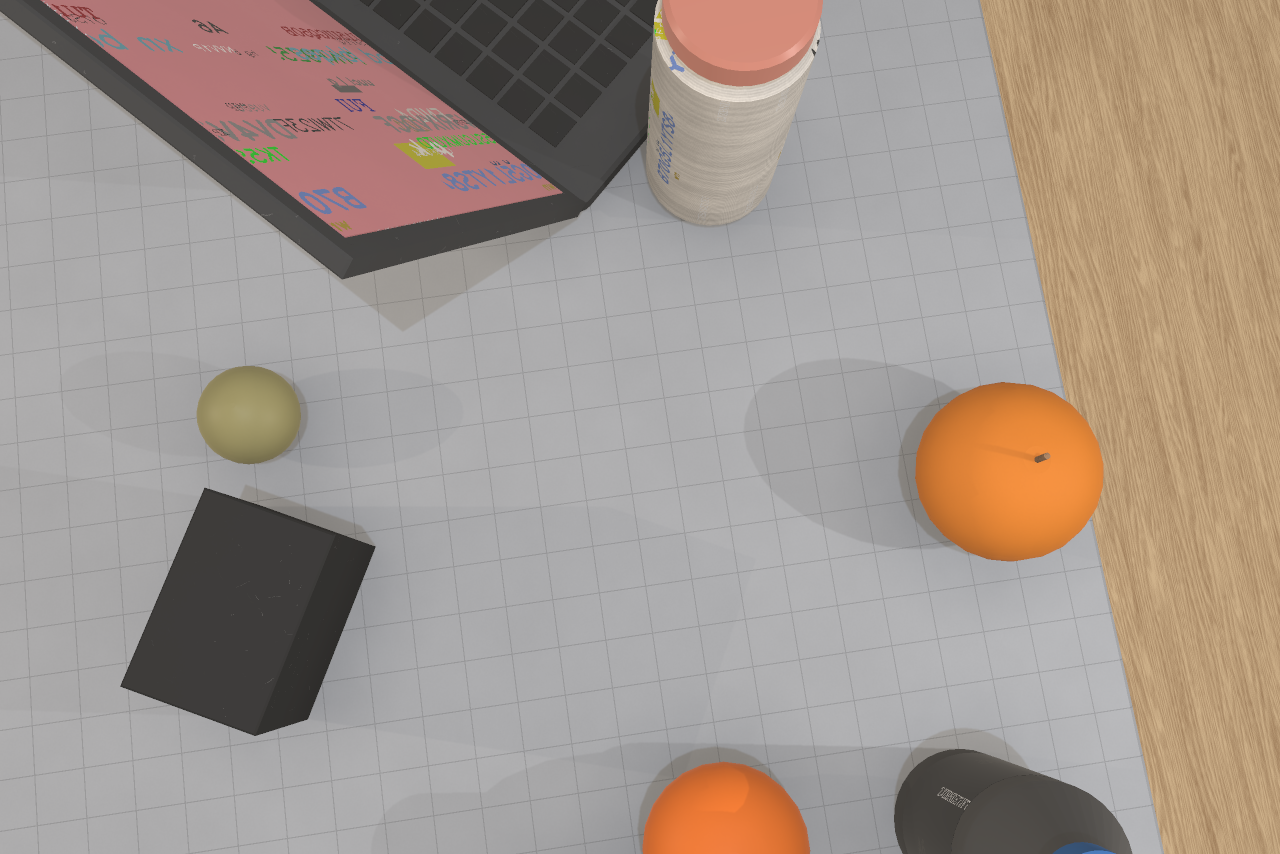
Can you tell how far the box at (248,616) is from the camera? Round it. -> 42 cm.
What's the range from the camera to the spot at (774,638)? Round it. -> 49 cm.
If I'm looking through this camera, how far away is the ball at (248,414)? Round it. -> 46 cm.
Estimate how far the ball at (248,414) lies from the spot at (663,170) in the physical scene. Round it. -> 20 cm.
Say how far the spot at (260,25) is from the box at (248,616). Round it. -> 24 cm.
